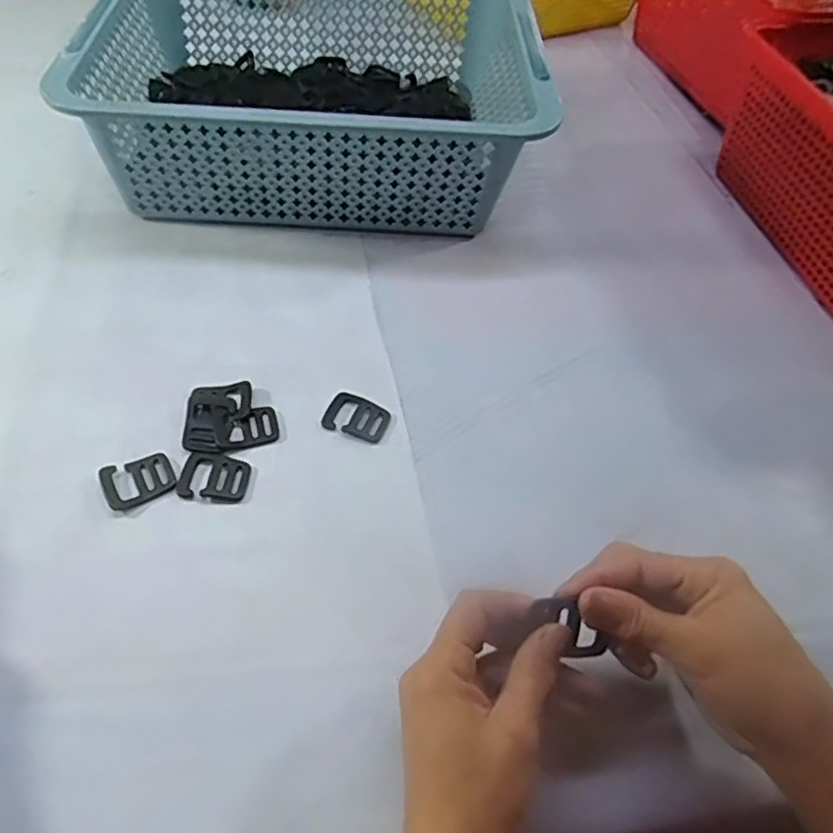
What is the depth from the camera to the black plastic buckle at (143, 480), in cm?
40.9
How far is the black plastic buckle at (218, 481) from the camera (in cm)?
41.3
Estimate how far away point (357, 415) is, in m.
0.447
